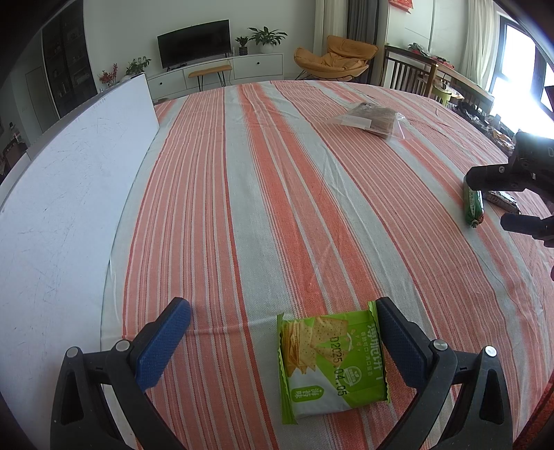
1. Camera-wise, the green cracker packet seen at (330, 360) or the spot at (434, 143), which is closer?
When the green cracker packet seen at (330, 360) and the spot at (434, 143) are compared by distance to the camera, the closer is the green cracker packet seen at (330, 360).
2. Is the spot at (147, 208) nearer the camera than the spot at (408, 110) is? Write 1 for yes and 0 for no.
1
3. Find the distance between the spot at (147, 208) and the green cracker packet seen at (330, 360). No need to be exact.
The vector from the spot at (147, 208) to the green cracker packet seen at (330, 360) has a length of 18 centimetres.
